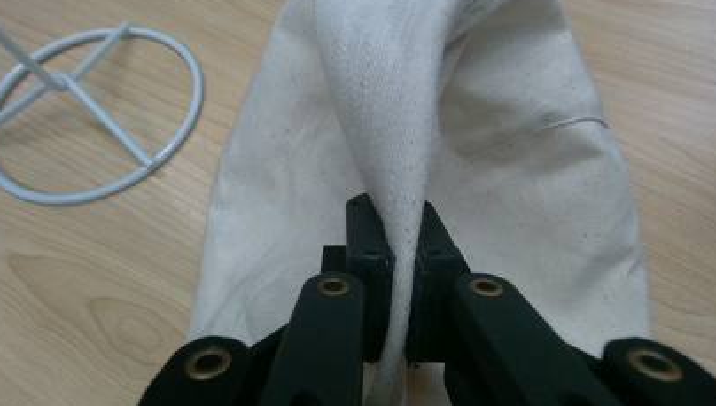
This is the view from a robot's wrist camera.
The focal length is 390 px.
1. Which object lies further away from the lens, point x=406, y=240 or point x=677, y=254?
point x=677, y=254
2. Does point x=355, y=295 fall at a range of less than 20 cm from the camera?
yes
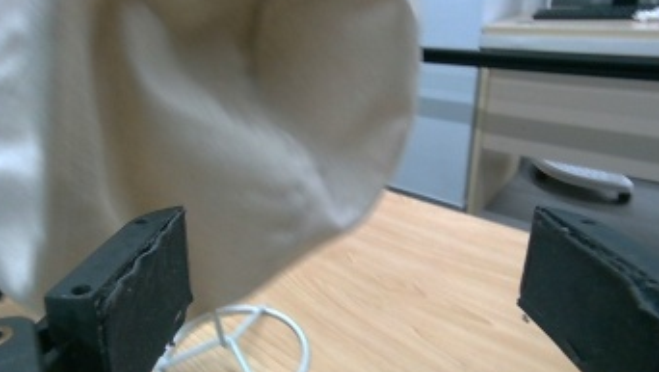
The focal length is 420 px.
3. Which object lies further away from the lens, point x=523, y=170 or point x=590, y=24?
point x=523, y=170
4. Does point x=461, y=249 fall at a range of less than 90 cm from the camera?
yes
